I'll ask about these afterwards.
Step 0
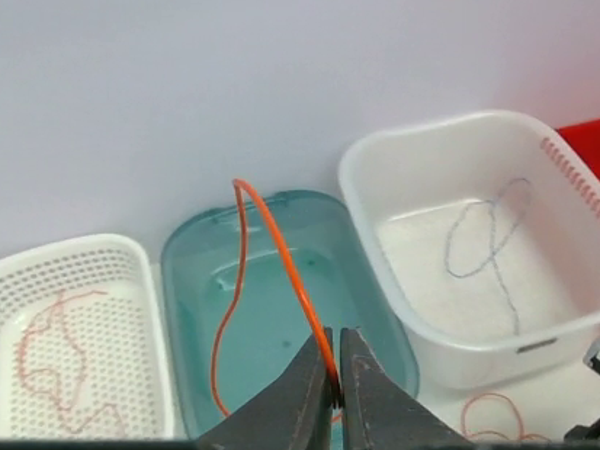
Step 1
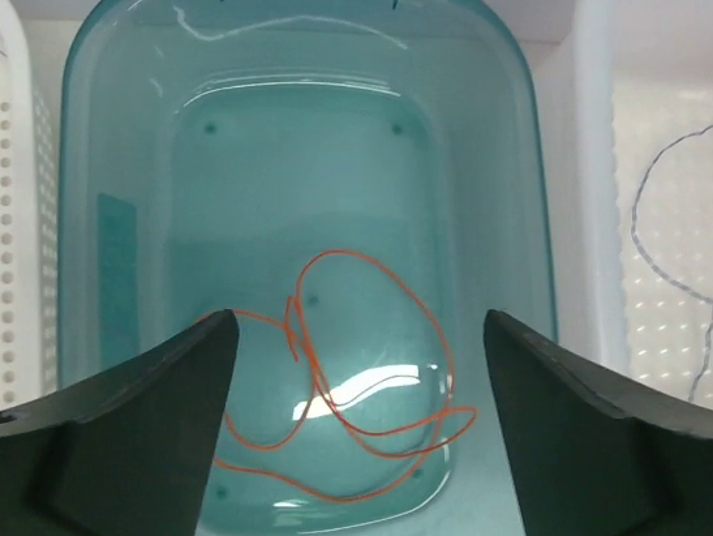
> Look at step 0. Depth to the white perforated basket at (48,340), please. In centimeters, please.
75.1cm
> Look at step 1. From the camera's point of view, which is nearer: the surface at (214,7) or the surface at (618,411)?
the surface at (618,411)
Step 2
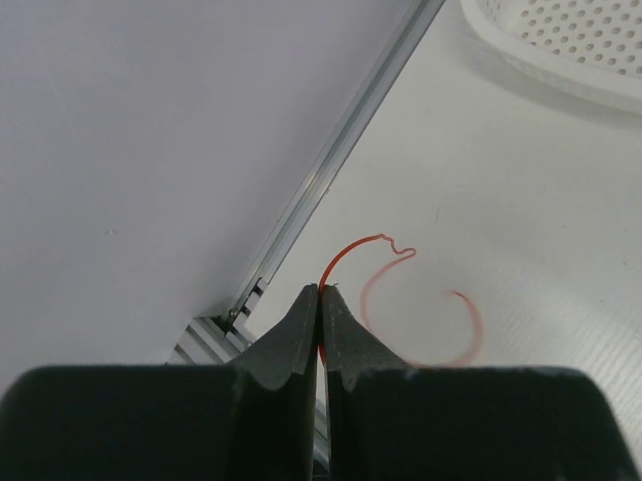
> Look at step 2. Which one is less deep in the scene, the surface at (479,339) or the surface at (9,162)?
the surface at (9,162)
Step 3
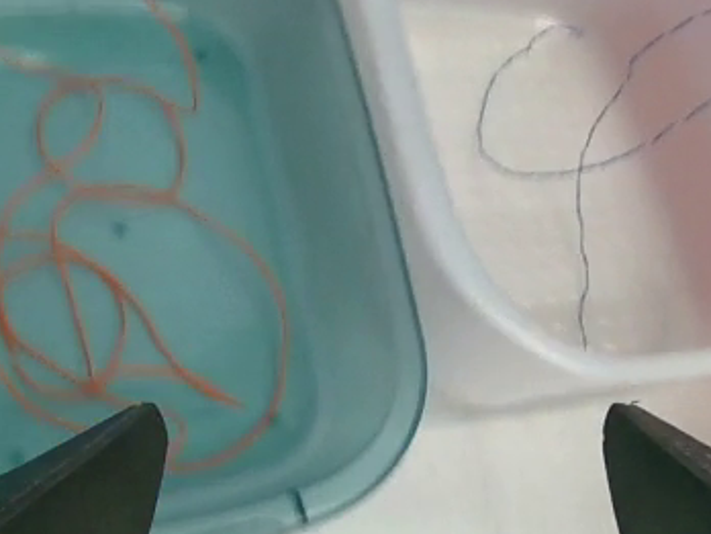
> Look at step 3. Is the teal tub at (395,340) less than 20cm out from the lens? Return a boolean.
false
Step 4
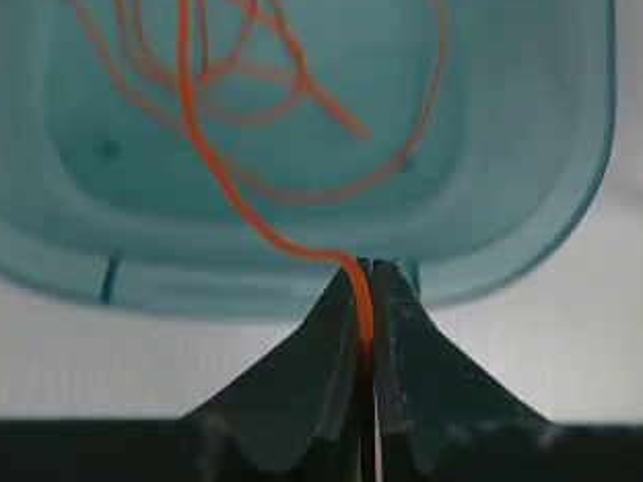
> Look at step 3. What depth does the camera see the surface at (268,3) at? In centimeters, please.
50.8cm
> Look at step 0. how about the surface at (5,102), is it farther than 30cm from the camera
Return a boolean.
true
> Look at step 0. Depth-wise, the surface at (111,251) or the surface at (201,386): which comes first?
the surface at (201,386)
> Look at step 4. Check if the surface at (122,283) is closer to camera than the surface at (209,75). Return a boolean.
true
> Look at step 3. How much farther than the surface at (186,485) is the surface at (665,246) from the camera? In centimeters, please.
14.5cm
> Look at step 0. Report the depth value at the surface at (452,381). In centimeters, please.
61.4cm
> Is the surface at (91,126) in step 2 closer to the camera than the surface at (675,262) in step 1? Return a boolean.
true
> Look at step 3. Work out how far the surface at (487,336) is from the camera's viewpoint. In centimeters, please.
34.2cm
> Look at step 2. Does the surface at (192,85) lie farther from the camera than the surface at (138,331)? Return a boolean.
false
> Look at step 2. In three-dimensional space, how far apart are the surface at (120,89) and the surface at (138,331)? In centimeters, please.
25.6cm
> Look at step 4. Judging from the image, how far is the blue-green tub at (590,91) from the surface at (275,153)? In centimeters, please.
13.6cm
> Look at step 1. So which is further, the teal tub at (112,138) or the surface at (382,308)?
the surface at (382,308)
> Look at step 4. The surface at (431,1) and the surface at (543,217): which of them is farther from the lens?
the surface at (431,1)
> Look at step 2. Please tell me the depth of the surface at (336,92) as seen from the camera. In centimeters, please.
45.2cm
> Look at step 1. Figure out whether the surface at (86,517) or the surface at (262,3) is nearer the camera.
the surface at (86,517)
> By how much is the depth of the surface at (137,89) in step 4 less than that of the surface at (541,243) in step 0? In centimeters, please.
40.7cm
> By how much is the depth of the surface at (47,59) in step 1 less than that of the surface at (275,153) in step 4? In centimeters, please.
6.7cm
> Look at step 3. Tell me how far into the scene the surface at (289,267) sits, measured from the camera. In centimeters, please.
47.3cm
